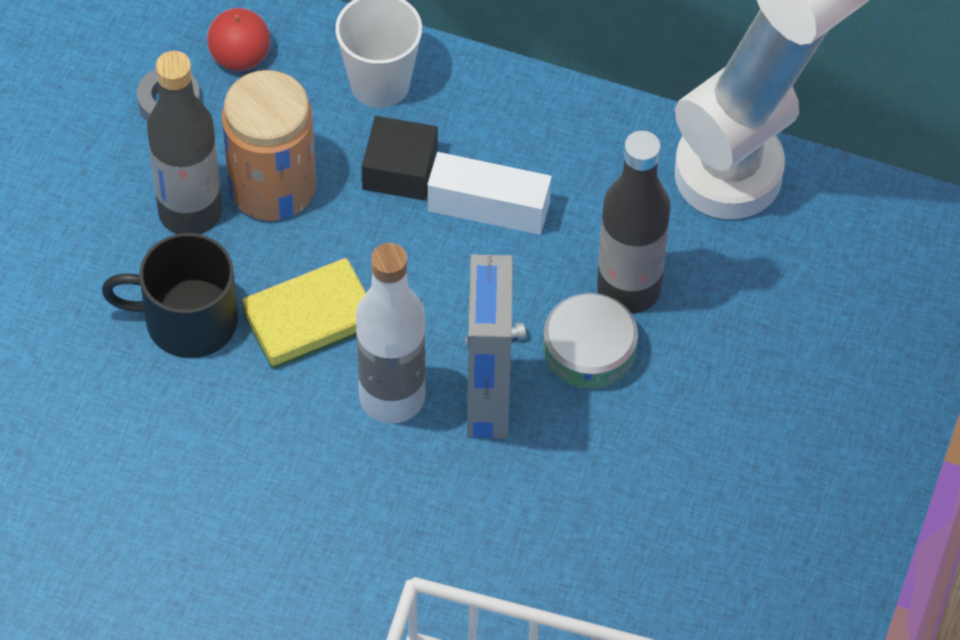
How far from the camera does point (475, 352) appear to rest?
284.3 centimetres

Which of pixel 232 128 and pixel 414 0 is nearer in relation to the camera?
pixel 232 128

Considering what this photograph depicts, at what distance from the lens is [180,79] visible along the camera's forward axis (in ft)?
9.490

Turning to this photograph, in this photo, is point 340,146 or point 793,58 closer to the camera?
point 793,58

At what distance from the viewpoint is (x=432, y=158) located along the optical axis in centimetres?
309.9

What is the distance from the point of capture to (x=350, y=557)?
290.6cm

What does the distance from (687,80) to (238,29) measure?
729 millimetres

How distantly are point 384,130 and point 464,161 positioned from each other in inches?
3.29

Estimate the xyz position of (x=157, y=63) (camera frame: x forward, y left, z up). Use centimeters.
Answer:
(289.7, 28.3, 22.5)

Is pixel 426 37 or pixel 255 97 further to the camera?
pixel 426 37

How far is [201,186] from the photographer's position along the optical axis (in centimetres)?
301.6

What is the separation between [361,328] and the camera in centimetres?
286.5

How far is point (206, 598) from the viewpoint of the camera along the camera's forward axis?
2.884 metres

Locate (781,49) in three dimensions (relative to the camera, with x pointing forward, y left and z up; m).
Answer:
(2.838, -0.259, 0.232)

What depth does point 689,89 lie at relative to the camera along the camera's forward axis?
12.178 feet

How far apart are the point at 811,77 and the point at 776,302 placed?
624 millimetres

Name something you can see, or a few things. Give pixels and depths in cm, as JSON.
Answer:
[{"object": "sponge", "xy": [305, 313], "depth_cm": 300.8}, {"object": "block", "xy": [489, 193], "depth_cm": 305.5}]

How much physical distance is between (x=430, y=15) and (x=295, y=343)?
2.846 feet
